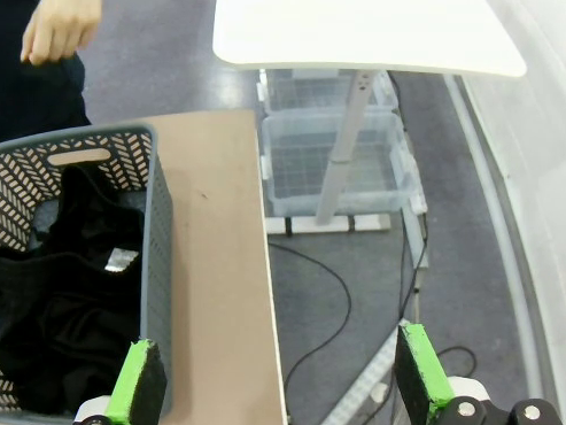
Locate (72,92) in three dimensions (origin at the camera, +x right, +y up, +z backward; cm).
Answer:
(-44.7, 25.9, -78.8)

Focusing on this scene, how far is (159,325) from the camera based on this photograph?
1.231 feet

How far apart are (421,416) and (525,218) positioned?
1543mm

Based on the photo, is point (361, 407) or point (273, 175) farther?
point (273, 175)

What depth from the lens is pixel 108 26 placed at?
1.983 meters

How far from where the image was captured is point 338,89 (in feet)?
5.801

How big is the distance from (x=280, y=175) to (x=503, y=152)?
90.1 cm

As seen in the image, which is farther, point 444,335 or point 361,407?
point 444,335

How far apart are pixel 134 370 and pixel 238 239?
0.382 m

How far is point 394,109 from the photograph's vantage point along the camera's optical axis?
1574mm

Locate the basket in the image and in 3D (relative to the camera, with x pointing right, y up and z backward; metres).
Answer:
(155,214), at (-0.124, -0.001, -0.393)

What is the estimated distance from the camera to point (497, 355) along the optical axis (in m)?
1.269

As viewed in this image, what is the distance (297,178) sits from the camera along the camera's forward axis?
5.014ft

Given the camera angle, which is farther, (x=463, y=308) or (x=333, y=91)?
(x=333, y=91)

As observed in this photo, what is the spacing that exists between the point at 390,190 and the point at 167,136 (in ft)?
3.707

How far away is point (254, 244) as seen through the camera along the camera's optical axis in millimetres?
493

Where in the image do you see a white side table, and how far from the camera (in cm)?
(356, 6), 72.7 cm

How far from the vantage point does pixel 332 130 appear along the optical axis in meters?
1.593

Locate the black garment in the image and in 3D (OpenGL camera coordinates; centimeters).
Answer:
(59, 294), at (-21.7, -7.6, -35.7)

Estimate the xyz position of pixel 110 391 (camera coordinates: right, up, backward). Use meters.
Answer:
(-0.171, -0.172, -0.360)
